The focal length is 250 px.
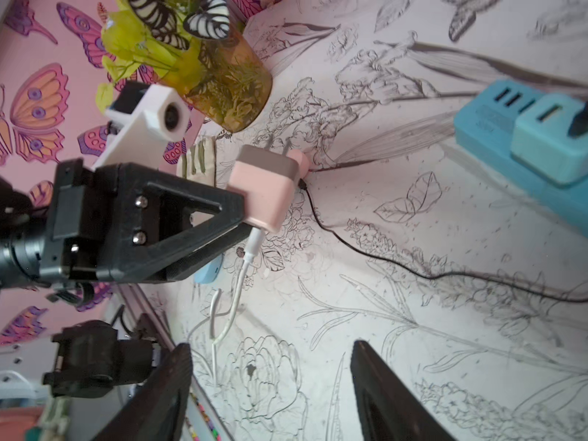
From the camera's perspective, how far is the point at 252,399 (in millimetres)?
300

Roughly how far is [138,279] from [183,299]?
341mm

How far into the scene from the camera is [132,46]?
1.097ft

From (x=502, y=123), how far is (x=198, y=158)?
506mm

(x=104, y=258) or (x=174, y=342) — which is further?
(x=174, y=342)

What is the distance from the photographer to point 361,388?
0.091 metres

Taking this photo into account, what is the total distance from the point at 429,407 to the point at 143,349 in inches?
16.12

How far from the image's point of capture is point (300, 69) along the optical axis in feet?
1.453

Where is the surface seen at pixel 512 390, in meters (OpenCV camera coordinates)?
(0.150, 0.110, 0.190)

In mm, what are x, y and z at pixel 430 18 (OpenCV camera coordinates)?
(167, -233, 320)

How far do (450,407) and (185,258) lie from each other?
22.7 cm

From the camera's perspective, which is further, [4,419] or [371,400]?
[4,419]

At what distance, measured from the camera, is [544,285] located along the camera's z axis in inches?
7.78

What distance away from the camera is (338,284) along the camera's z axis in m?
0.283

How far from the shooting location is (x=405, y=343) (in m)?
0.233

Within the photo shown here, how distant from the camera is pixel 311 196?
1.123 ft

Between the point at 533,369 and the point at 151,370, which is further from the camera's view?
the point at 151,370

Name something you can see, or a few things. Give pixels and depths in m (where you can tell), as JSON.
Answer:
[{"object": "blue power strip", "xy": [501, 153], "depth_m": 0.209}, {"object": "pink charger plug", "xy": [264, 190], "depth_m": 0.151}, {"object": "white cable", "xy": [229, 316]}]
